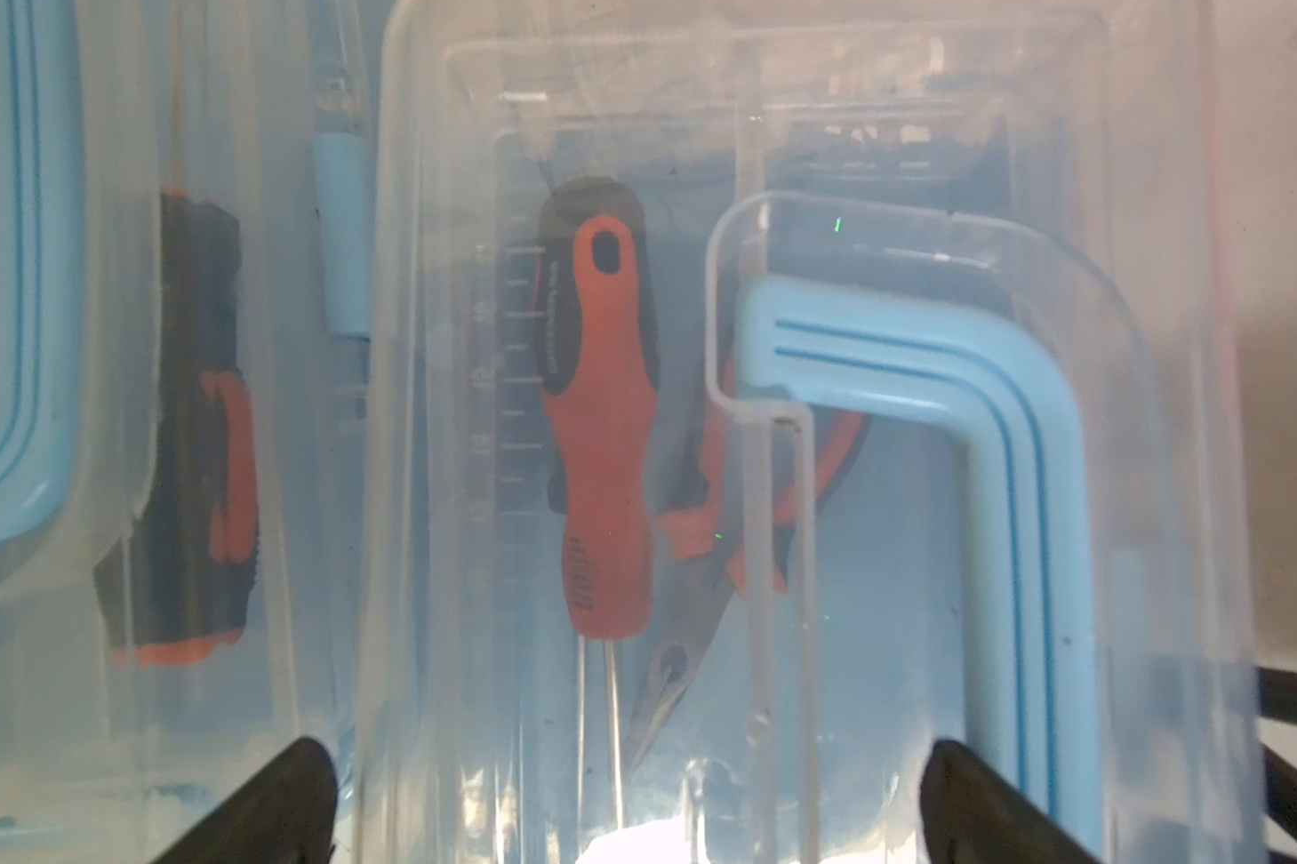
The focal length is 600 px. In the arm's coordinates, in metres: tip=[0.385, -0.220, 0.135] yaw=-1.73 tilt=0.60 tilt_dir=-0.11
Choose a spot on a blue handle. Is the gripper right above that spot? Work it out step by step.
Blue handle: at (19, 457)
Spot straight below the gripper: (641, 628)
Gap right in the image ≈ -0.108 m
Gap up in the image ≈ 0.047 m
Image right, in the arm's axes = (cos(yaw), sin(yaw)) = (cos(-1.73), sin(-1.73)) = (-0.159, -0.987)
Image up, in the arm's axes = (-sin(yaw), cos(yaw)) = (0.987, -0.159)
Move = gap right · image right + gap up · image up = -0.108 · (-0.159, -0.987) + 0.047 · (0.987, -0.159) = (0.064, 0.099) m
New position = tip + move = (0.385, -0.220) + (0.064, 0.099) = (0.449, -0.121) m
Distance to move = √(0.064² + 0.099²) = 0.118 m
Lined up (within 0.02 m)? 0.118 ≥ 0.02, so no
